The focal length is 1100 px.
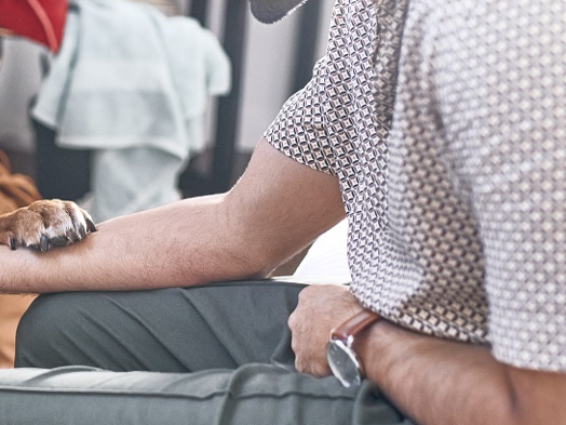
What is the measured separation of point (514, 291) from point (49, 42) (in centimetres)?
212

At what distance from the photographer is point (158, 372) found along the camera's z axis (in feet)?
3.90

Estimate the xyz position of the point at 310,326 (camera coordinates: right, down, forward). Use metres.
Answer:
(0.03, 0.11, 1.15)

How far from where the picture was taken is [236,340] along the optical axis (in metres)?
1.29

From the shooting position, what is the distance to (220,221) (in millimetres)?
1332

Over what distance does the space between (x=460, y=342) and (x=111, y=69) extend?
207 centimetres

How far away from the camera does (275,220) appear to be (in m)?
1.32

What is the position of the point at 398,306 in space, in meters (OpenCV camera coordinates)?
(0.10, 0.08, 1.05)

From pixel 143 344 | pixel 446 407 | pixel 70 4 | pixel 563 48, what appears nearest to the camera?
pixel 563 48

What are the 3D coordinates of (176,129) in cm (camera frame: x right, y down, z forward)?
(-29, -23, 300)

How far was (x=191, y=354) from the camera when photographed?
1284 mm

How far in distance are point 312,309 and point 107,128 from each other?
1.87 meters

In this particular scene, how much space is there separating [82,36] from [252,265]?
175cm

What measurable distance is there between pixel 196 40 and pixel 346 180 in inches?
77.2

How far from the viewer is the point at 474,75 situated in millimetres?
841

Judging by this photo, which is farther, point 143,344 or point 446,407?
point 143,344

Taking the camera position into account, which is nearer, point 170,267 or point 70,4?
point 170,267

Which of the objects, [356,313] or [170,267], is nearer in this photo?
[356,313]

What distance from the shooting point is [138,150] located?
3011mm

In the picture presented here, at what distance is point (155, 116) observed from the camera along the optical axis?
2.98 m

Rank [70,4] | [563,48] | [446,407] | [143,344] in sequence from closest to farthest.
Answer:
[563,48]
[446,407]
[143,344]
[70,4]

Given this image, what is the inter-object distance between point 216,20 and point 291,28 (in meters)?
0.27

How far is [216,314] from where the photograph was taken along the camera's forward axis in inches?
51.2
